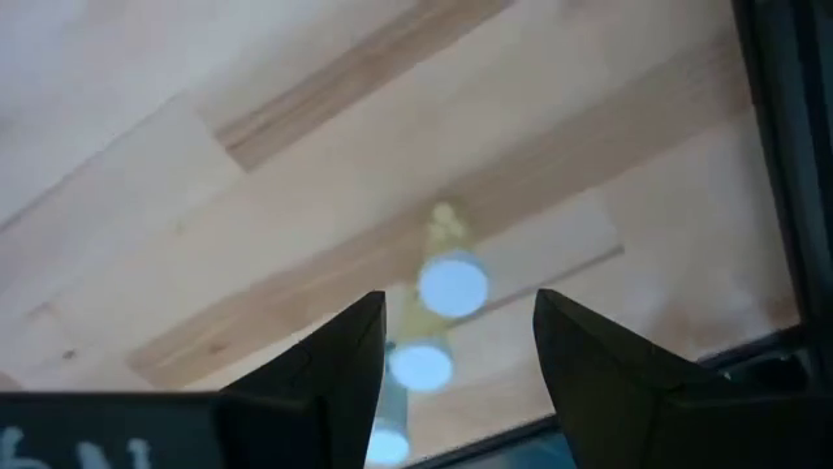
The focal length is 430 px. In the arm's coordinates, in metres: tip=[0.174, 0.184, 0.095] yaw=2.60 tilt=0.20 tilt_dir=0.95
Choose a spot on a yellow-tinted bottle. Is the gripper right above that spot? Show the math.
Yellow-tinted bottle: pixel (452, 279)
Going straight down, the gripper lands at: (449, 152)
Offset right in the picture ≈ 0.000 m
Offset up in the picture ≈ -0.031 m
Picture right, in the arm's axes = (cos(yaw), sin(yaw)) = (cos(2.60), sin(2.60)) = (-0.857, 0.516)
Picture up, in the arm's axes = (-sin(yaw), cos(yaw)) = (-0.516, -0.857)
Move = offset right × picture right + offset up × picture up = 0.000 × (-0.857, 0.516) + (-0.031) × (-0.516, -0.857) = (0.016, 0.027) m
Target = tip + move = (0.174, 0.184) + (0.016, 0.027) = (0.190, 0.211) m
Length of the move = √(0.016² + 0.027²) = 0.031 m
Lined up (within 0.02 m)? 0.031 ≥ 0.02, so no
